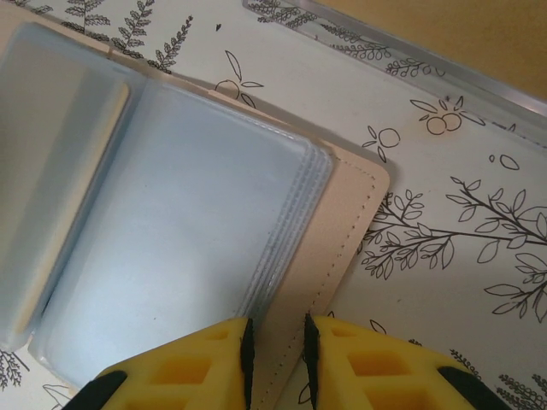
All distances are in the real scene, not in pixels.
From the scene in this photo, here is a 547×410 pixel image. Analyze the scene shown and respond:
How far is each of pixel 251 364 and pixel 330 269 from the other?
0.033 meters

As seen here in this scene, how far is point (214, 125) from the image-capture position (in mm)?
98

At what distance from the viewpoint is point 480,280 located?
3.36 inches

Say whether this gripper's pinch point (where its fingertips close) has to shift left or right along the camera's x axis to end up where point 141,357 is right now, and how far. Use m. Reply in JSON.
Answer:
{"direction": "left", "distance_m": 0.029}

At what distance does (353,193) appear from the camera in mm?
92

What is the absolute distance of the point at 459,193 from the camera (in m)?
0.088

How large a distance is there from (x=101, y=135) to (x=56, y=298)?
0.183 feet

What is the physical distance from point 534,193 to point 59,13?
0.169m

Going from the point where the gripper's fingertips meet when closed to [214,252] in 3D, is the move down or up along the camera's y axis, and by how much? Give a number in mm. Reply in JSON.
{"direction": "up", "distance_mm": 22}

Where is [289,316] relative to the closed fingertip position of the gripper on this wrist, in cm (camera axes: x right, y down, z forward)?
(0.3, -0.4, 0.1)

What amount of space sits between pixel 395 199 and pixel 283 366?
57mm

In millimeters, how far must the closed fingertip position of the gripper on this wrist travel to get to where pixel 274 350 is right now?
6

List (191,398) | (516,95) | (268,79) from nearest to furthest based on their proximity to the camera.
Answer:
(191,398)
(516,95)
(268,79)

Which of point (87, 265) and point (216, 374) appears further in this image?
point (87, 265)

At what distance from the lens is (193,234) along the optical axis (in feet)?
0.322

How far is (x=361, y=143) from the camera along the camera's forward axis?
95 mm

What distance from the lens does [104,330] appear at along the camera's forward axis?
0.104 metres

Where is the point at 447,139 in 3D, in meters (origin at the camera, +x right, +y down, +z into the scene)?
(0.046, -0.018, 0.090)

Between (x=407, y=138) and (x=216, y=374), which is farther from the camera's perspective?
(x=407, y=138)

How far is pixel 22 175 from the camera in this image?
0.371 feet

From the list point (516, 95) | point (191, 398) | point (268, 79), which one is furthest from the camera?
point (268, 79)

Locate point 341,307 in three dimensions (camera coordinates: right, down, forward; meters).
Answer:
(0.018, 0.029, 0.093)

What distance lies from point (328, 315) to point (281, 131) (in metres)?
0.053

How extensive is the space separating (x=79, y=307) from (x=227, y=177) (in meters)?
0.065

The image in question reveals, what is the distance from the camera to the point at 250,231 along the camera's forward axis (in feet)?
0.309

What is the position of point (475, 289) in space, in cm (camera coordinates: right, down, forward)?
(5.2, 2.2, 8.5)

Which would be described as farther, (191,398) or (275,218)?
(275,218)
